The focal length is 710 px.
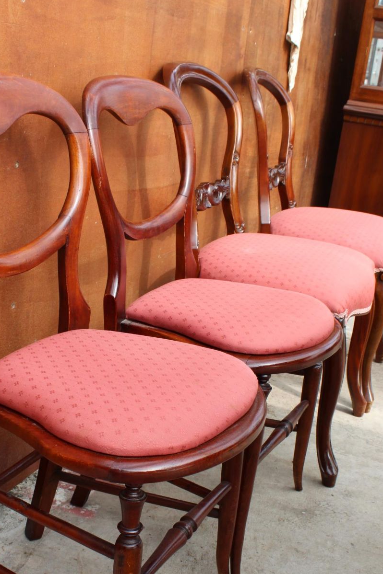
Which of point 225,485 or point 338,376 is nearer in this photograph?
point 225,485

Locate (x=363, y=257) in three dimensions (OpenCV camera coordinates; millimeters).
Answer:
(482, -81, 2060)

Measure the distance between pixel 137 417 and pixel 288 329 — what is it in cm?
53

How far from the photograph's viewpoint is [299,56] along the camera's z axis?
2.99 m

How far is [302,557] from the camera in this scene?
157cm

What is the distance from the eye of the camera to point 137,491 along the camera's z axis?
100cm

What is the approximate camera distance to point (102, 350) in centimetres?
122

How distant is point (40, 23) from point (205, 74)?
63cm

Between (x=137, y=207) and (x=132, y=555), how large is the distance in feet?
3.62

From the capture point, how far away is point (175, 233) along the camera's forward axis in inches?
83.4

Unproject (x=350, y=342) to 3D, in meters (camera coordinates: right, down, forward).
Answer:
(0.52, 0.18, 2.38)

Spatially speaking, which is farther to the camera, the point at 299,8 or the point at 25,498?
the point at 299,8

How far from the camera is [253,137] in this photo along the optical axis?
105 inches

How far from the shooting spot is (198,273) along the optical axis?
6.04ft

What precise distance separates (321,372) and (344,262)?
33cm

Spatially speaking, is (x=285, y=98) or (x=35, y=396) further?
(x=285, y=98)

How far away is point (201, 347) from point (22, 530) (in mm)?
634

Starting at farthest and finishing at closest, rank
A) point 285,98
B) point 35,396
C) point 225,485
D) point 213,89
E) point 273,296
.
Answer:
point 285,98 → point 213,89 → point 273,296 → point 225,485 → point 35,396

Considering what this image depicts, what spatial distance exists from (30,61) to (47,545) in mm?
1008

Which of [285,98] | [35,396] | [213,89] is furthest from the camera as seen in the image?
[285,98]

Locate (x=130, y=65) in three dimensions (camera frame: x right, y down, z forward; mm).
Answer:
(-150, -533, 1770)

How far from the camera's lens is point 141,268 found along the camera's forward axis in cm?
205

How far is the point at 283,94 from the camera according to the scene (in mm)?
2496
